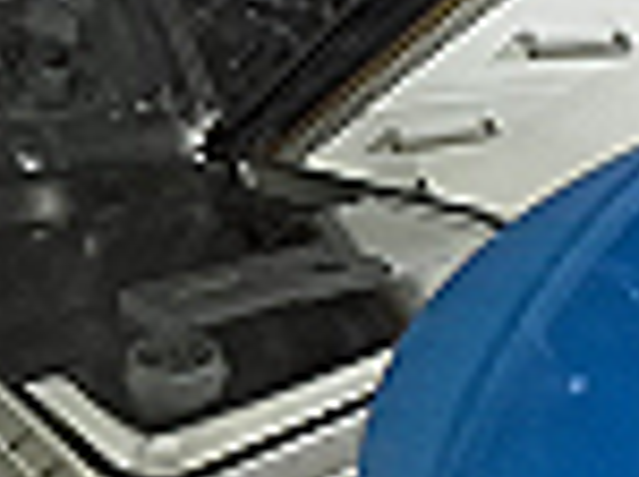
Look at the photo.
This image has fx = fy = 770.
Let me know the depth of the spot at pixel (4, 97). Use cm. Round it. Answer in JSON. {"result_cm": 95}
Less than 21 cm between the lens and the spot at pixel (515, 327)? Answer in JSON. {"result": true}
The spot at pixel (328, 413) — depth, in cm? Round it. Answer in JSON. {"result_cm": 39}
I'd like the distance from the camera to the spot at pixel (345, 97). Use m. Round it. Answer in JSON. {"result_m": 0.95}
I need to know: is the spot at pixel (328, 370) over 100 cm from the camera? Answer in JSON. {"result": false}
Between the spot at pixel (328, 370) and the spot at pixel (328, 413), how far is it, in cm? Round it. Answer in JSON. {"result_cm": 4}
